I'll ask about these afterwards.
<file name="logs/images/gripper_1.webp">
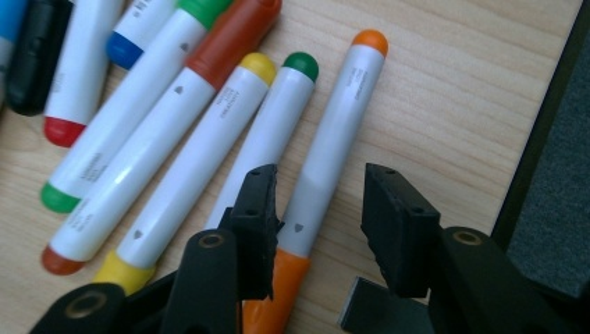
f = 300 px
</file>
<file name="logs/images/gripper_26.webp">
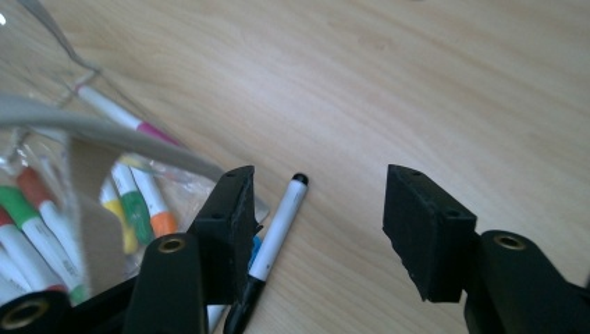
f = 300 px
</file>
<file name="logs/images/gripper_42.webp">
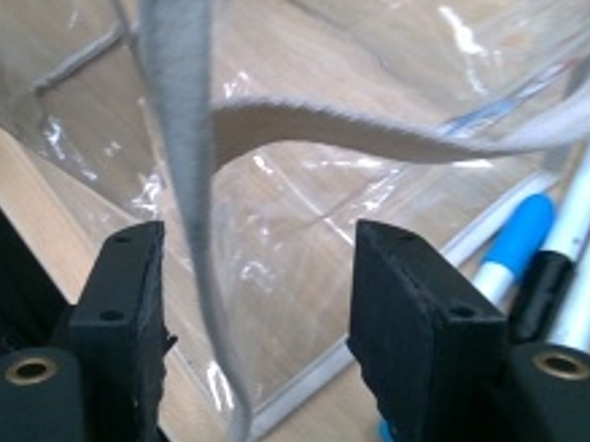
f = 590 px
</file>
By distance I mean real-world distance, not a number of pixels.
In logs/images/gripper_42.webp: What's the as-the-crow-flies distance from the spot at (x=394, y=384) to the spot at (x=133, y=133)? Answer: 27.0 centimetres
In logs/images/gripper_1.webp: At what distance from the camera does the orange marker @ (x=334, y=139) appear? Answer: 11.2 centimetres
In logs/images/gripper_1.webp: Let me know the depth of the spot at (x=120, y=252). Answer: 10.7 centimetres
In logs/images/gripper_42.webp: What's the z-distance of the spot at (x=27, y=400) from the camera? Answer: 5.9 centimetres
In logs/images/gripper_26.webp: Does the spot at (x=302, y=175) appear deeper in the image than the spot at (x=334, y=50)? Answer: no
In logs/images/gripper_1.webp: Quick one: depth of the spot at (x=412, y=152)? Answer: 12.4 centimetres
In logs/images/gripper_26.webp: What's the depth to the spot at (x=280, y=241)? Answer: 23.7 centimetres
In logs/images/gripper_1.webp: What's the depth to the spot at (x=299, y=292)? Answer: 12.1 centimetres
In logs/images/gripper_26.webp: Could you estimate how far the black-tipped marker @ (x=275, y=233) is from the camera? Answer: 23.7 centimetres
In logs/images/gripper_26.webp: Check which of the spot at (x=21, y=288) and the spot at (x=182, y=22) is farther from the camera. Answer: the spot at (x=182, y=22)
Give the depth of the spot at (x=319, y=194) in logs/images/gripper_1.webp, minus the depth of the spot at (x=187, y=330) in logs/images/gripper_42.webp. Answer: -14.8 centimetres
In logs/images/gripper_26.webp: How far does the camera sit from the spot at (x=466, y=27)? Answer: 30.7 centimetres
